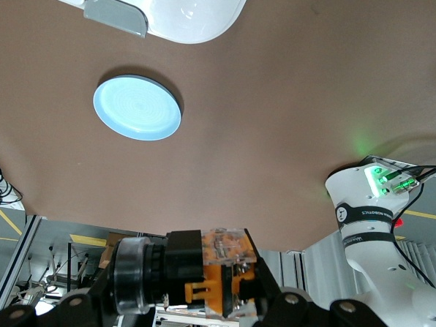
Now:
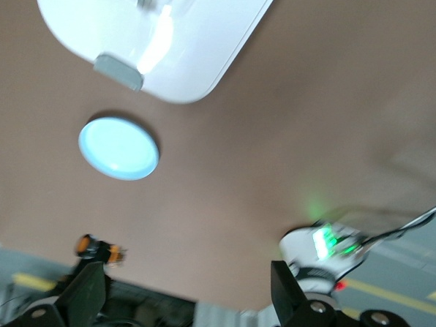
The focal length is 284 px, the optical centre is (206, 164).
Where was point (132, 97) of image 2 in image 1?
[140, 47]
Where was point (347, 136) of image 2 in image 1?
[407, 52]
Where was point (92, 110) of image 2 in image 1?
[100, 70]
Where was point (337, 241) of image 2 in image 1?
[389, 178]
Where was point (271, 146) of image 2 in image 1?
[310, 80]
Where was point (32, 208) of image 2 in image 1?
[66, 181]
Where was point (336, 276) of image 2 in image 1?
[393, 214]
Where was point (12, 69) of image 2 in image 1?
[2, 37]
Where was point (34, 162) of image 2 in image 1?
[55, 136]
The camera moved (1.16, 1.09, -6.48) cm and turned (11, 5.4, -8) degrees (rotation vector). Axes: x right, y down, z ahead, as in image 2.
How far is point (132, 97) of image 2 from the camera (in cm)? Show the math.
In image 1: (140, 47)
Lens distortion: small
Corrected for the turn = (140, 47) rotated by (-11, -5.4, 8) degrees = (129, 95)
Disparity in x = 129 - 132 = -3 px, too small to triangulate
Estimated depth ≈ 57.8 cm
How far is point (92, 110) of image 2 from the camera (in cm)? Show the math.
In image 1: (100, 70)
Lens distortion: small
Corrected for the turn = (100, 70) rotated by (-11, -5.4, 8) degrees = (85, 110)
Disparity in x = 85 - 92 = -7 px, too small to triangulate
Estimated depth ≈ 61.1 cm
